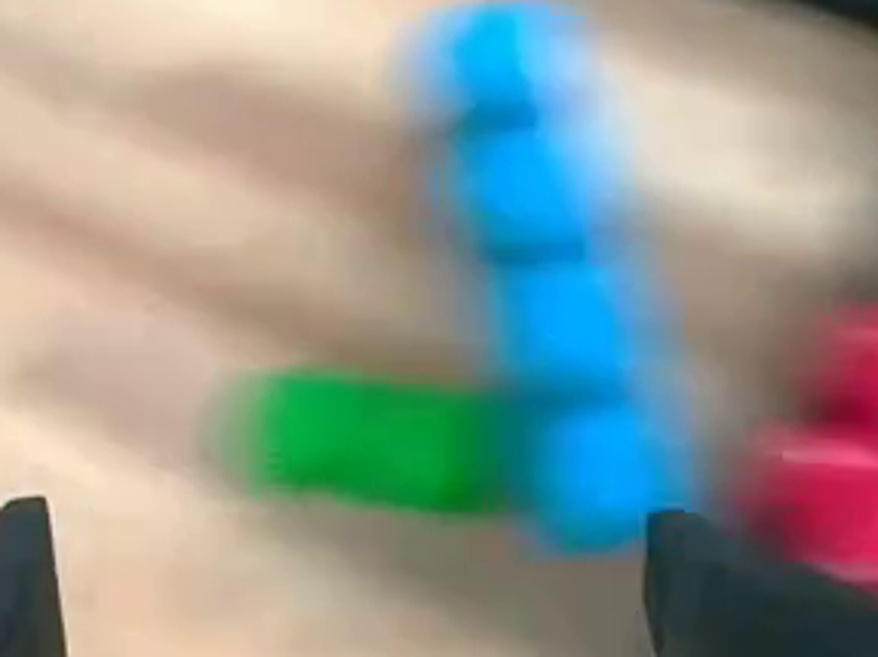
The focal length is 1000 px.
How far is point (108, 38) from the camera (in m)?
0.304
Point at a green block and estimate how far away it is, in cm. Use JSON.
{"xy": [372, 440], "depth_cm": 24.3}
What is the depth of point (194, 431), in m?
0.281
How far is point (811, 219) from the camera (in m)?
0.254
